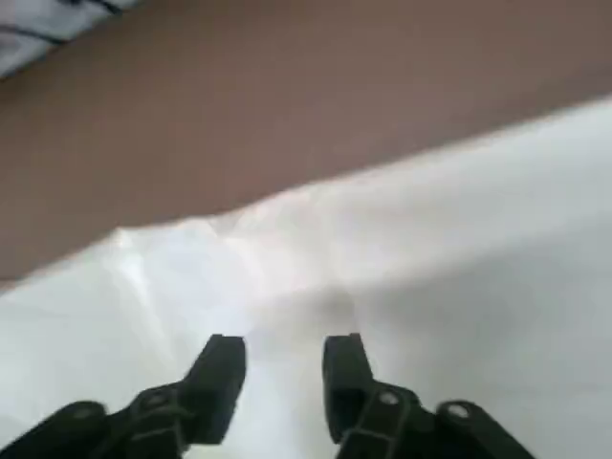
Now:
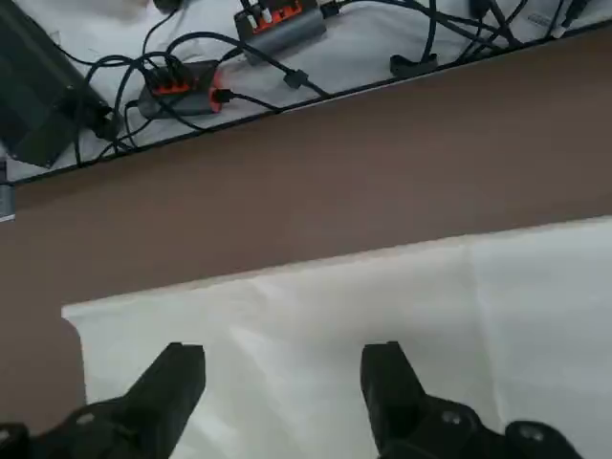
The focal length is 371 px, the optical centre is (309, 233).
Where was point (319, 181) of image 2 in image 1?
[125, 137]
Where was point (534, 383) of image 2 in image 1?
[420, 383]
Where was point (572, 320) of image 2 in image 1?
[464, 294]
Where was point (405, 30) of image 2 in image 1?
out of view
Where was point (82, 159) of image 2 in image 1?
out of view
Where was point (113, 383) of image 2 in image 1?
out of view
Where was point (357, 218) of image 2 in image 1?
[176, 182]
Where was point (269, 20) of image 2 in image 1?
out of view
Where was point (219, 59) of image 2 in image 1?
out of view
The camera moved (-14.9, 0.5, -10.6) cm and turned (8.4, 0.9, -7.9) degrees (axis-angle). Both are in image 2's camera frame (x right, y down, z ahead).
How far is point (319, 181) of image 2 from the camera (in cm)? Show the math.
Match in image 1: (125, 137)
Lens distortion: small
Corrected for the turn = (125, 137) rotated by (-8.4, -0.9, 7.9) degrees = (135, 169)
Shift in x = 135 - 319 = -184 px
Pixels from centre = 135 - 309 = -174 px
Depth = (focal length * move right - pixels from centre * move ahead) / shift = (371 * (-14.9) - (-174) * (-10.6)) / (-184) = (-5527.9 - 1844.4) / (-184) = -7372.3 / (-184) = 40.1 cm
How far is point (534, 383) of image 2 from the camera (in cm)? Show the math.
Match in image 1: (420, 383)
Lens distortion: small
Corrected for the turn = (420, 383) rotated by (-8.4, -0.9, 7.9) degrees = (395, 465)
Shift in x = 395 - 534 = -139 px
Pixels from centre = 395 - 309 = 86 px
Depth = (focal length * move right - pixels from centre * move ahead) / shift = (371 * (-14.9) - 86 * (-10.6)) / (-139) = (-5527.9 - (-911.6)) / (-139) = -4616.3 / (-139) = 33.2 cm
